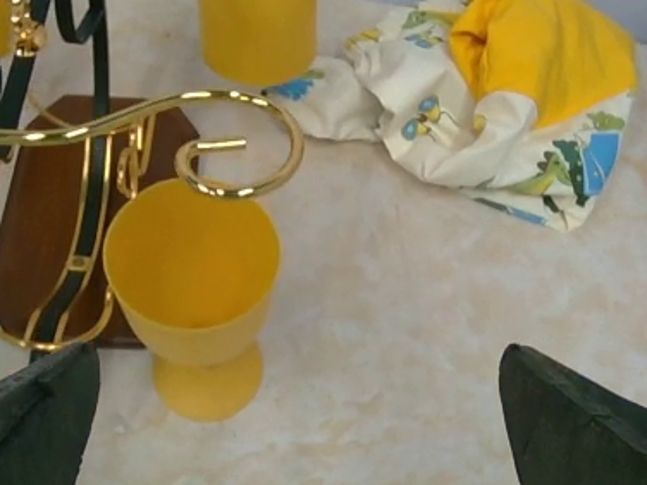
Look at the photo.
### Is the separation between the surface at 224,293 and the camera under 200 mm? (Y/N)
N

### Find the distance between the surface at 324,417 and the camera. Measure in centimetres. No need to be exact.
It's about 45 cm away.

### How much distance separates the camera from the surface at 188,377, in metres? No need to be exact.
About 0.45 m from the camera.

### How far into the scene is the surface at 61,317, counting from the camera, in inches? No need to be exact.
15 in or so.

